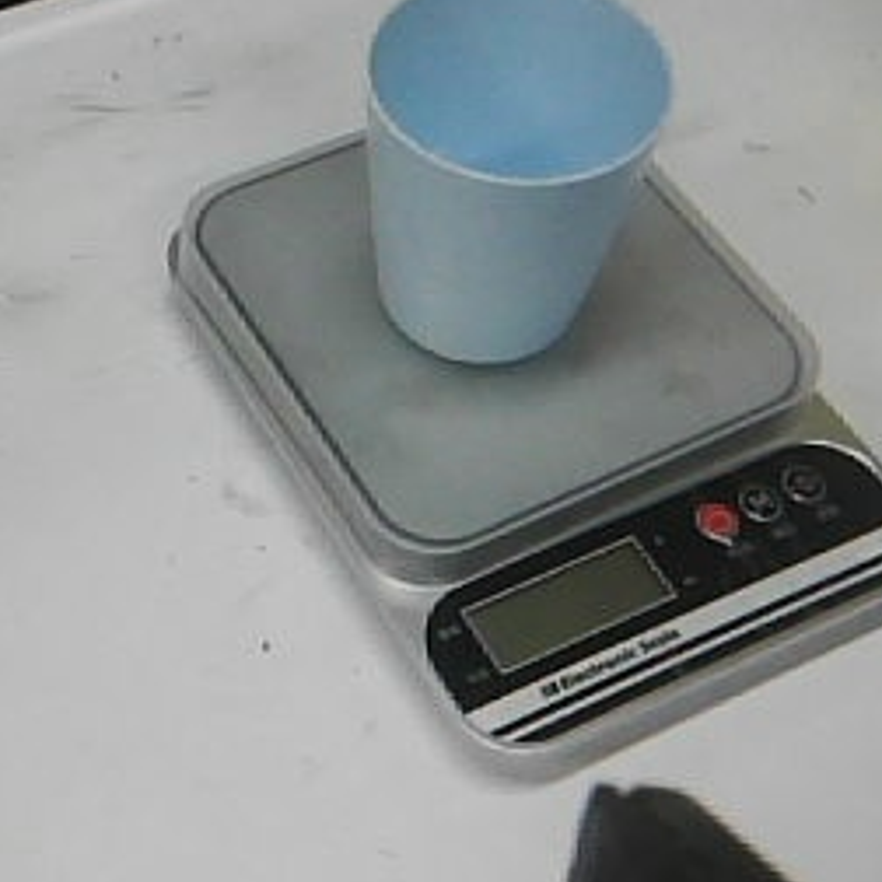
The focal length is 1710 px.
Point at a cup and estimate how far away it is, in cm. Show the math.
Location: (519, 85)
Opposite edges: (369, 168), (638, 168)
Apparent size = 638 - 369 = 269 px
True size ~ 6.7 cm
Depth = focal length * true size / apparent size = 1710 * 6.7 / 269 = 42.6 cm
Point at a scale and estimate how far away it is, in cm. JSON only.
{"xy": [603, 530], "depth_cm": 45.7}
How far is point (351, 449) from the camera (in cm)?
45.3
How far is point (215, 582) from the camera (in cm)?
47.2
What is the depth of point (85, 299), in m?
0.531
